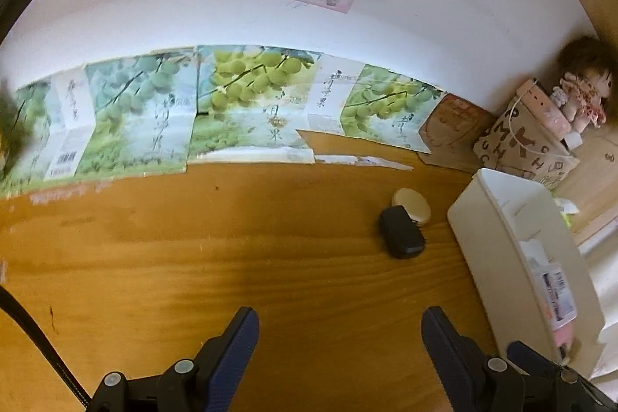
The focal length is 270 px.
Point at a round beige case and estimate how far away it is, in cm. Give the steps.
Position in the image: (411, 206)
Edges: (395, 191), (430, 217)
Size in pixels = sqrt((430 - 395)^2 + (217 - 191)^2) = 44 px
True size ≈ 5.3 cm
Distance = focal length * true size / size in pixels = 270 * 5.3 / 44 = 32.5 cm
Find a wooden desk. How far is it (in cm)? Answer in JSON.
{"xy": [205, 263], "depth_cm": 21.2}
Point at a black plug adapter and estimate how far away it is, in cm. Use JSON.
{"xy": [401, 232], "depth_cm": 27.6}
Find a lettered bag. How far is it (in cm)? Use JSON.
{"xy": [522, 148], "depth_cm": 38.5}
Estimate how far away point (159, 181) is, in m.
0.232
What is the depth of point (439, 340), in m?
0.092
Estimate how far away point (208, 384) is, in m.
0.066
